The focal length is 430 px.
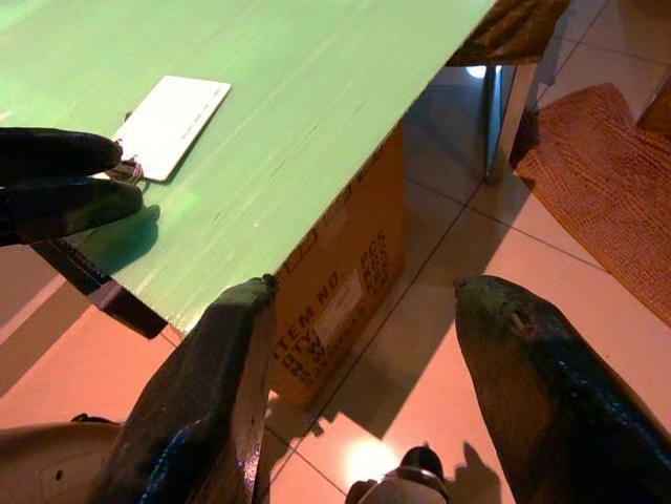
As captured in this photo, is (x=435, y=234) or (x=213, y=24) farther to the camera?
(x=435, y=234)

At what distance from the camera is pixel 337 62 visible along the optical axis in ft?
0.84

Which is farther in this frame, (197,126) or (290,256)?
(197,126)

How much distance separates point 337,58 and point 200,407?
246 millimetres

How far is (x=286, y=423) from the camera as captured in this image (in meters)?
0.72

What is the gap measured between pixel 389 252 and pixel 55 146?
54.0cm

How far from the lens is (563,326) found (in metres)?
0.07

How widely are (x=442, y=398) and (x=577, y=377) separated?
68.4cm

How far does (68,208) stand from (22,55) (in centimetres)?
22.1

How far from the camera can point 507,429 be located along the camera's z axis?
0.255 feet

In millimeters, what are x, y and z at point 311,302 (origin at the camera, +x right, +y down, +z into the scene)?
(-24, 64, 506)

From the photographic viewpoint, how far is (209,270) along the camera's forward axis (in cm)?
20.2

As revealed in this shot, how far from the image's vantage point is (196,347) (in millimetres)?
69

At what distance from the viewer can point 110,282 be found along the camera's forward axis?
0.21 metres

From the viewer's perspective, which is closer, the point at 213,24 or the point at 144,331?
the point at 144,331

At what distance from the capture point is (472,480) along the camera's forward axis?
0.63 meters

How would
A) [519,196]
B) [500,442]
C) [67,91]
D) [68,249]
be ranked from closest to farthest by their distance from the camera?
[500,442], [68,249], [67,91], [519,196]

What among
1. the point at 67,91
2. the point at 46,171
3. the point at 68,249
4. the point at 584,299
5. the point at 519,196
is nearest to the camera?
the point at 46,171

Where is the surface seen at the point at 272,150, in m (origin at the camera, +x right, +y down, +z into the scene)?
(-0.033, -0.055, 0.232)

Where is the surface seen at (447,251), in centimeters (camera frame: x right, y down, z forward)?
(22.1, 0.3, 80.1)

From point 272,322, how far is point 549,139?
3.012 ft

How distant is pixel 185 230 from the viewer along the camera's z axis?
0.22 m

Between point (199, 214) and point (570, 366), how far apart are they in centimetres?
19.2
